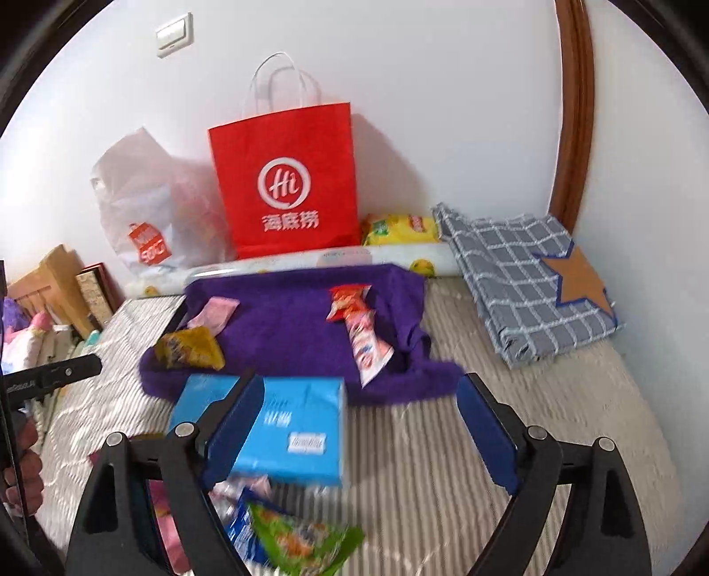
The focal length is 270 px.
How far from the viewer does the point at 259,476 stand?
0.548 ft

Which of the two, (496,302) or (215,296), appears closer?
(496,302)

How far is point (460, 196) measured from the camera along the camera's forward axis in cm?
50.6

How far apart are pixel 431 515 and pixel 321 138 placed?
1.486ft

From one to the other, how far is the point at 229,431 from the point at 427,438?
203 millimetres

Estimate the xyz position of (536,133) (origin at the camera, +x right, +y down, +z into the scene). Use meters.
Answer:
(0.364, -0.347, 0.397)

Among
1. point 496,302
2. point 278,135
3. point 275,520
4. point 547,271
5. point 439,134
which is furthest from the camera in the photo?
point 439,134

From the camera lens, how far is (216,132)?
317 millimetres

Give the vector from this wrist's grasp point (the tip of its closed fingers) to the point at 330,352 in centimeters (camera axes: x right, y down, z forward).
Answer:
(-3.6, 2.2, 18.2)

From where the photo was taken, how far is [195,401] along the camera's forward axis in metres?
0.195

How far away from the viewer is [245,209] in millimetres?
408

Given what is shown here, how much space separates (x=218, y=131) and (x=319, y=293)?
305 mm

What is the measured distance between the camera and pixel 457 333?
0.331m

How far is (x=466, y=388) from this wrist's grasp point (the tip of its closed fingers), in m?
0.051

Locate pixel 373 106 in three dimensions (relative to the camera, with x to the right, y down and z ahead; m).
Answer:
(0.022, -0.343, 0.391)

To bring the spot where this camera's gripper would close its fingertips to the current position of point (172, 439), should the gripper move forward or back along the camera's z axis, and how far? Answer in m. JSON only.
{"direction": "back", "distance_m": 0.071}

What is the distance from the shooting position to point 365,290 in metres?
0.372

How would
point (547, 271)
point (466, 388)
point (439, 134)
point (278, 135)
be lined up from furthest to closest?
point (439, 134), point (547, 271), point (278, 135), point (466, 388)

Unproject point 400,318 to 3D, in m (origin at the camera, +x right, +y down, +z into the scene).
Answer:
(0.045, 0.020, 0.309)

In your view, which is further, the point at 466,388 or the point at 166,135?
the point at 166,135

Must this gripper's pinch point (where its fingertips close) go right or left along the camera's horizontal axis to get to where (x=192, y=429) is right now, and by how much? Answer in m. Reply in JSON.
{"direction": "left", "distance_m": 0.052}

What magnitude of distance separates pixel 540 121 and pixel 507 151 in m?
0.114

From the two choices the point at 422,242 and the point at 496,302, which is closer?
the point at 496,302

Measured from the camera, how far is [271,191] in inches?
15.37

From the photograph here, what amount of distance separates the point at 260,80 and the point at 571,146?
619 millimetres

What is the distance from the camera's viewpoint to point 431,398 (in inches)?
10.15

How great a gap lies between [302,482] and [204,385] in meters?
0.121
